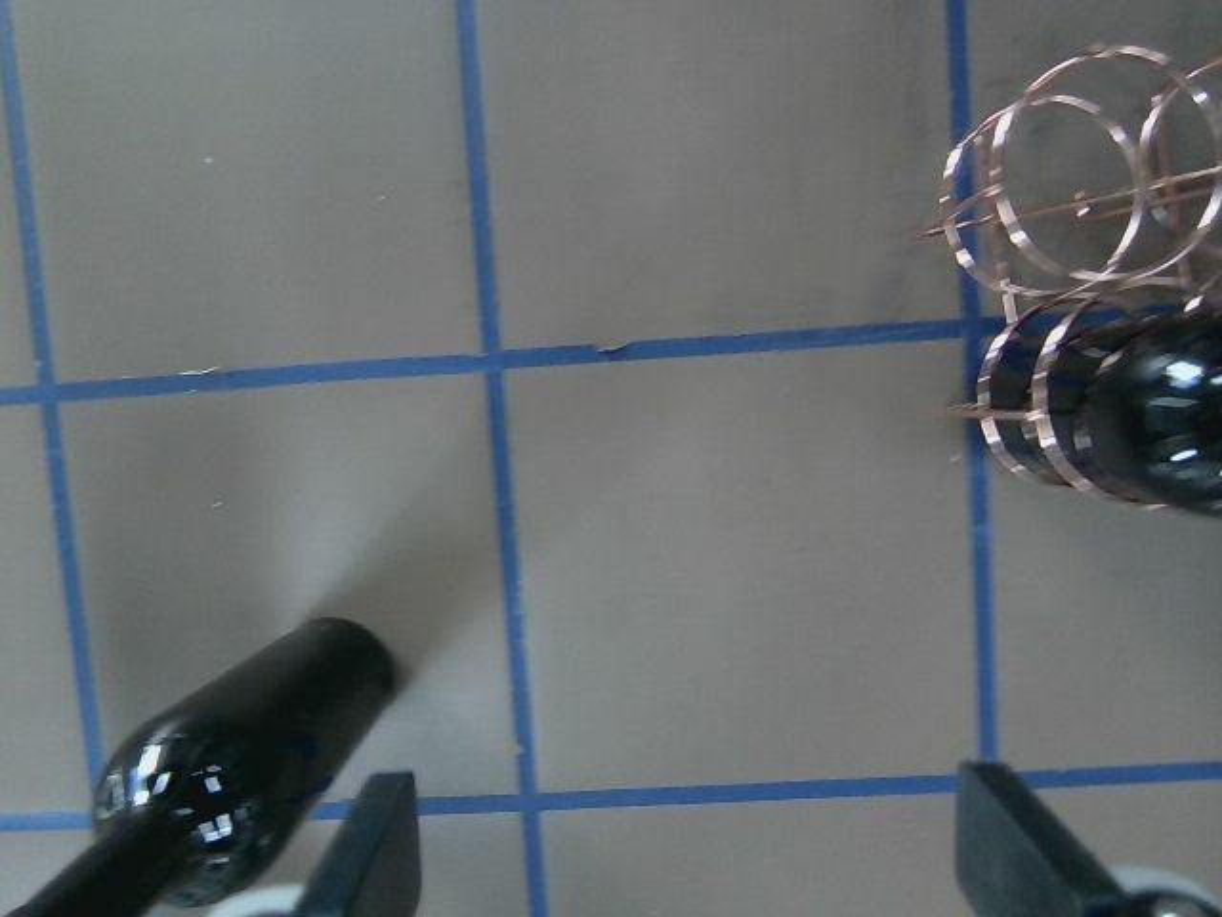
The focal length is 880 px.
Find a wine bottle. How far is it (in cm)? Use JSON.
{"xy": [205, 791], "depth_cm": 29.6}
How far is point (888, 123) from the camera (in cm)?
42.9
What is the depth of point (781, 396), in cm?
44.3
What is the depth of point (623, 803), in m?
0.47
